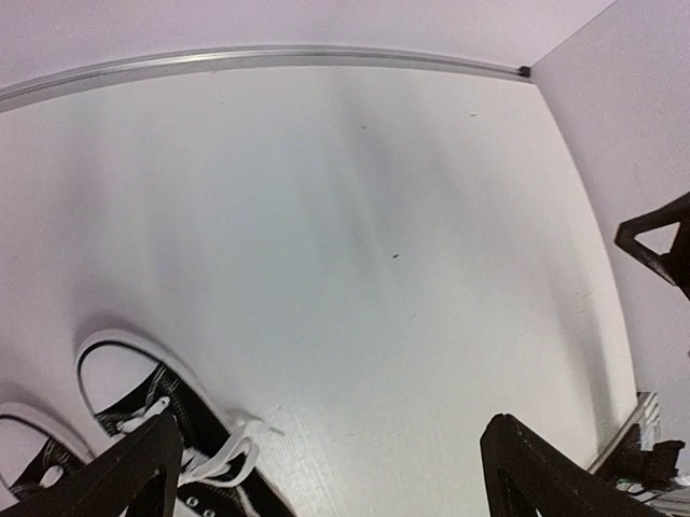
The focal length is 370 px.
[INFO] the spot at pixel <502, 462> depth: 8.2 cm.
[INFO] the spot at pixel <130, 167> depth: 31.6 cm.
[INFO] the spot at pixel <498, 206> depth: 48.3 cm.
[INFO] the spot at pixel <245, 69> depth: 39.0 cm.
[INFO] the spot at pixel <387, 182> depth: 41.9 cm.
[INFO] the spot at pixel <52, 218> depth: 27.5 cm.
